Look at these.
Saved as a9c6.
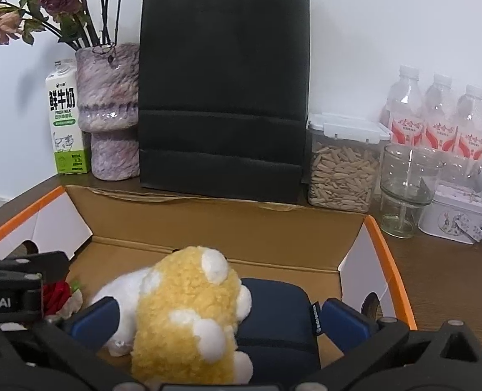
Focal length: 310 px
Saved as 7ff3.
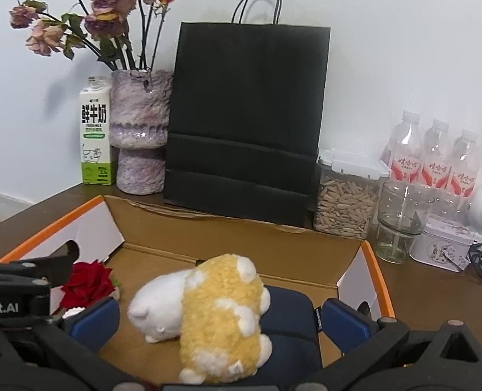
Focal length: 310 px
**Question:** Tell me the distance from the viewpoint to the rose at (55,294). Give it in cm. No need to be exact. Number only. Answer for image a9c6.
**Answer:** 20

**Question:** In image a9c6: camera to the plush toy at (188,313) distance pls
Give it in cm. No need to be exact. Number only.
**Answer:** 14

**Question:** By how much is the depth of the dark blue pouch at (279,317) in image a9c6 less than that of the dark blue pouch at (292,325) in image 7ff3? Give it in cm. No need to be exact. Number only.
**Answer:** 4

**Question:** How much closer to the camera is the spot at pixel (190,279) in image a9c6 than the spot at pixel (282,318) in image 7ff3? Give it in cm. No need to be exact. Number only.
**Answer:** 8

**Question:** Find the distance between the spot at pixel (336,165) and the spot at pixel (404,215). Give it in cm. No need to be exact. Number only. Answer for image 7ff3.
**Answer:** 14

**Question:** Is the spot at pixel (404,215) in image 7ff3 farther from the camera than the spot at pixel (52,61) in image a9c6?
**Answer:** no

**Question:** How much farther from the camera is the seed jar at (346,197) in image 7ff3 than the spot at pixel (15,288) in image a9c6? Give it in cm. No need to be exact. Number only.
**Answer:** 37

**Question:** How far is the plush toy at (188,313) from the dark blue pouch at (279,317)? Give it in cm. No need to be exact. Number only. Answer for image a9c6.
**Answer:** 8

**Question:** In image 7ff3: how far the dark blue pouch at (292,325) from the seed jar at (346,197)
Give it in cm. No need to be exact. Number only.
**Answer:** 29

